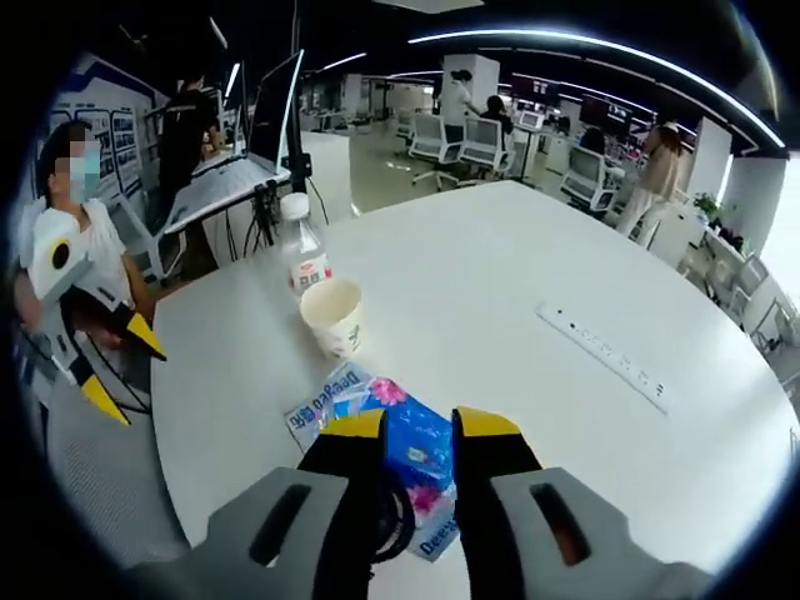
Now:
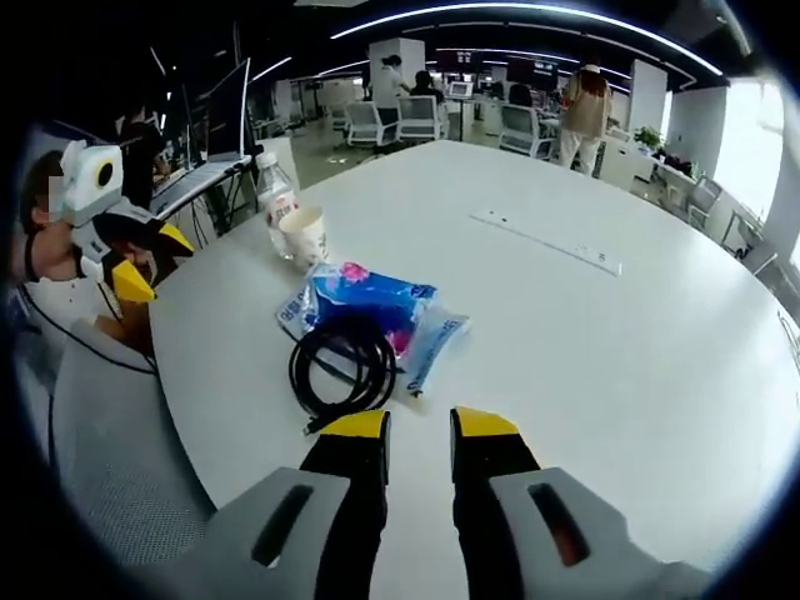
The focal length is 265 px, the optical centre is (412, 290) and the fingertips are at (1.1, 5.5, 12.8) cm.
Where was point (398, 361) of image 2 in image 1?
[417, 518]
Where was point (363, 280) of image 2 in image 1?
[396, 404]
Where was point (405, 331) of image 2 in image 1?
[433, 489]
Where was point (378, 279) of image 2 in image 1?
[415, 408]
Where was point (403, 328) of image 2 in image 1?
[431, 485]
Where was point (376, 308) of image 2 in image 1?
[405, 467]
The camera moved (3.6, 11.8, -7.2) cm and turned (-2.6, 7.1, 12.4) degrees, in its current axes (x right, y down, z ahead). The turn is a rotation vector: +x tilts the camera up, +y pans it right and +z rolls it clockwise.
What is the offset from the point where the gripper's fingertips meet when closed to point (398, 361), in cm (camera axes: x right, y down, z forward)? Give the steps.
In image 1: (417, 518)
Lens distortion: too large to triangulate
Depth by eye ≈ 24.4 cm
Right of the camera ≈ -1.3 cm
Down from the camera ≈ 6.8 cm
From the fingertips = (right, down, depth) - fingertips = (-1.3, 6.8, 24.4) - (1.1, 5.5, 12.8) = (-2.4, 1.3, 11.6) cm
Between the fingers? no
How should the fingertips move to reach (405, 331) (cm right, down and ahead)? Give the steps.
In image 1: (433, 489)
Lens distortion: too large to triangulate
Depth by eye ≈ 25.5 cm
Right of the camera = (x - centre x) * depth / focal length = (405 - 412) * 25.5 / 265 = -0.7 cm
Down from the camera = (y - centre y) * depth / focal length = (331 - 290) * 25.5 / 265 = 3.9 cm
From the fingertips = (right, down, depth) - fingertips = (-0.7, 3.9, 25.5) - (1.1, 5.5, 12.8) = (-1.8, -1.6, 12.7) cm
Between the fingers? no
